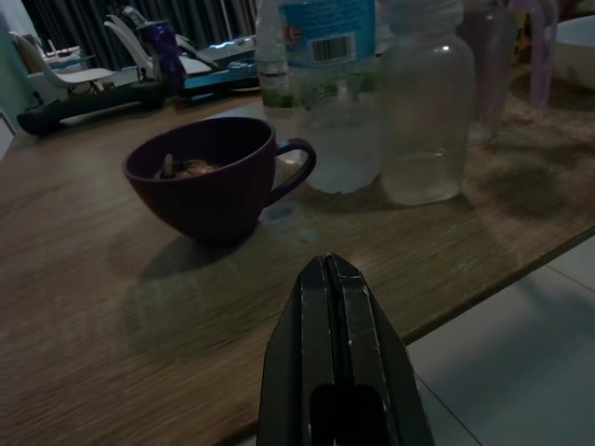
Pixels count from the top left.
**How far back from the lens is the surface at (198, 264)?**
234 millimetres

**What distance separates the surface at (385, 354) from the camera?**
70 millimetres

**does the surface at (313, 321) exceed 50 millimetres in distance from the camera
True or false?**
true

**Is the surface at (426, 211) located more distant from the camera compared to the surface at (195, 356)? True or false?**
true

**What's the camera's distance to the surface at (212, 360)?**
141 millimetres

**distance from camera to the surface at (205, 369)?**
139 millimetres

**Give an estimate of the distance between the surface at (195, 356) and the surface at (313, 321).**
97 millimetres

